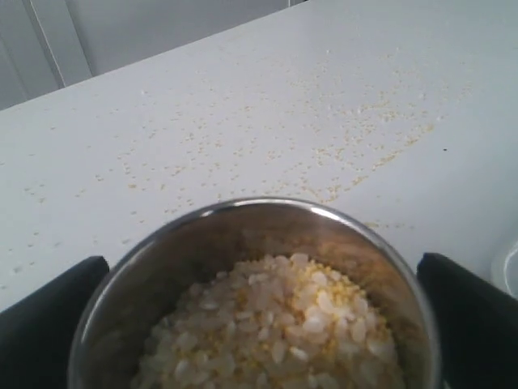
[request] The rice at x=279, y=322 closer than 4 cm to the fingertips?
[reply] Yes
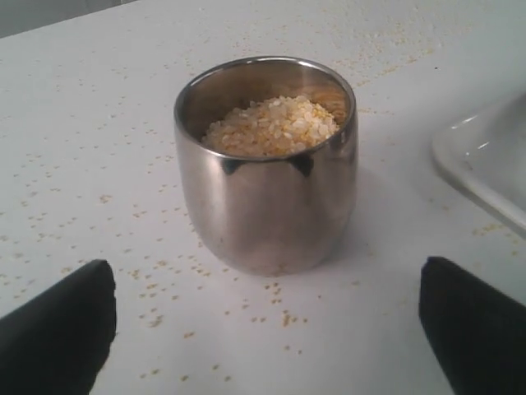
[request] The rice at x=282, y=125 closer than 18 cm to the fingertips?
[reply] Yes
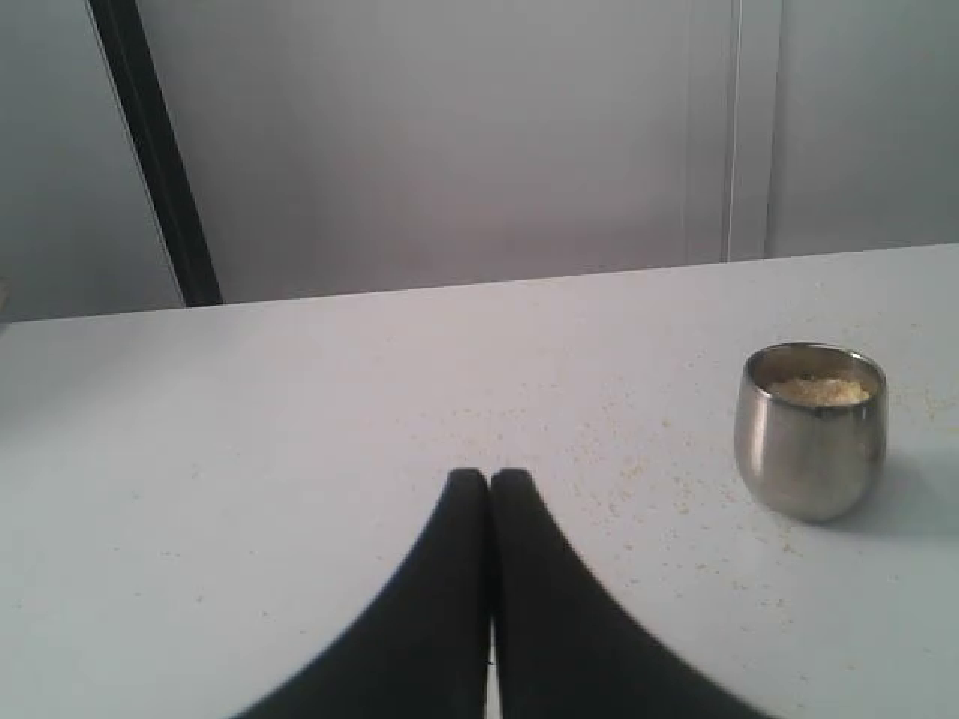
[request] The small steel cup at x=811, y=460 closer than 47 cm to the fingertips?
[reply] Yes
